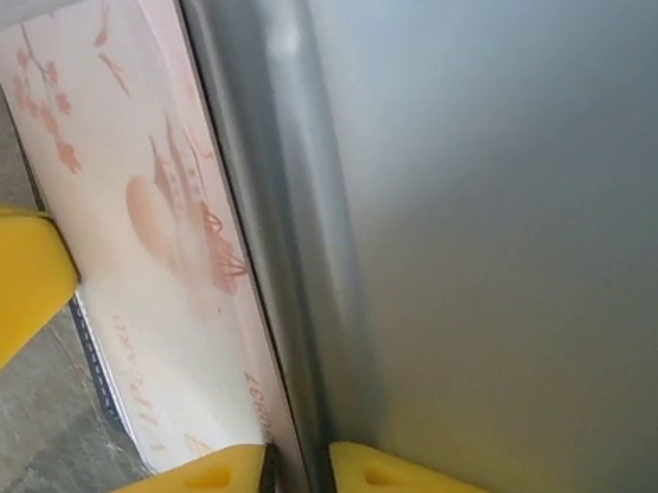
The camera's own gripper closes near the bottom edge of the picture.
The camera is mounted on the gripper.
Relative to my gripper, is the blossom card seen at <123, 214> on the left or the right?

Left.

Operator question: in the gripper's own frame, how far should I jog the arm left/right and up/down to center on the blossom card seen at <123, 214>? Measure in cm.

Left by 2.7 centimeters, up by 3.0 centimeters.

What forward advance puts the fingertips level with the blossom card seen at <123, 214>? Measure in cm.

Approximately 2.2 centimeters.

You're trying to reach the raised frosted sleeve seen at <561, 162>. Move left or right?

Right.

